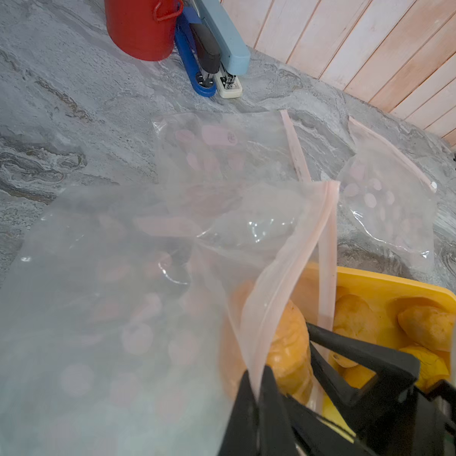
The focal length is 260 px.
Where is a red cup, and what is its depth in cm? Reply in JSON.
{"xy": [141, 21], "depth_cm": 31.7}
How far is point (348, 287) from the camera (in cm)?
36.2
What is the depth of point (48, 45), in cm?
31.8
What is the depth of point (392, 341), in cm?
40.4
